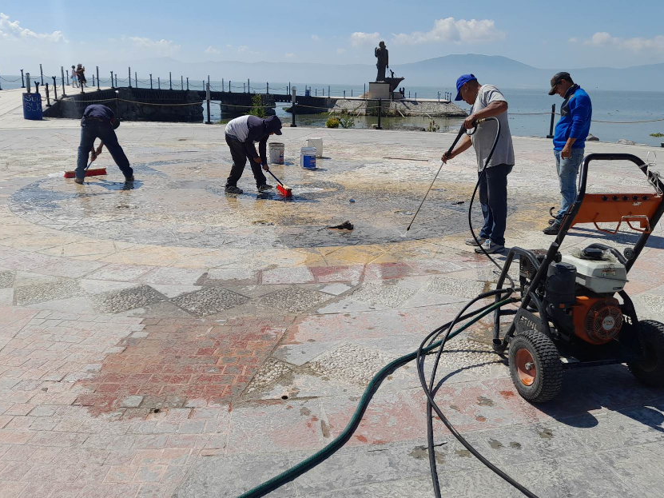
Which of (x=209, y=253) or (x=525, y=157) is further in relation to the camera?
(x=525, y=157)

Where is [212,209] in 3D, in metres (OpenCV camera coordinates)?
(-1.66, -0.55, 7.93)

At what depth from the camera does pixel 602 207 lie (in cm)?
311

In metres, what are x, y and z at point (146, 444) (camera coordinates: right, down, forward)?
(-0.90, 0.95, 2.79)

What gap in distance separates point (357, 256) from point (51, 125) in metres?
17.7

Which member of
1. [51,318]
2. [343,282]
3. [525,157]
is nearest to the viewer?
[51,318]

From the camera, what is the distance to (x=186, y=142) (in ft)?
50.1

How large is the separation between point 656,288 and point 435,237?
8.07ft

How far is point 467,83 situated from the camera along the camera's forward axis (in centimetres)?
576

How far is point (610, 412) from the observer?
3045 mm

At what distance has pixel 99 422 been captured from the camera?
2963 mm

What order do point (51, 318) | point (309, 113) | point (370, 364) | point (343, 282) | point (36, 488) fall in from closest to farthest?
point (36, 488), point (370, 364), point (51, 318), point (343, 282), point (309, 113)

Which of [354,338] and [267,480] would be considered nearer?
[267,480]

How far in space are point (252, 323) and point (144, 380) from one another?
101 cm

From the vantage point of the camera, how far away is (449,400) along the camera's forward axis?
3192 millimetres

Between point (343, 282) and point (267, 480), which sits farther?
point (343, 282)

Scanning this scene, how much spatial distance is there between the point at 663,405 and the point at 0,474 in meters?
3.37

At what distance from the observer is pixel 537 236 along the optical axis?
667 centimetres

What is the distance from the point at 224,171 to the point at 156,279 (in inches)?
242

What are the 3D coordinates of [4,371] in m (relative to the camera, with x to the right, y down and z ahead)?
(-1.97, 0.74, 3.47)

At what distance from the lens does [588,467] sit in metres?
2.59

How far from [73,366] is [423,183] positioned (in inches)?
296

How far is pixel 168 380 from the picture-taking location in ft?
11.1
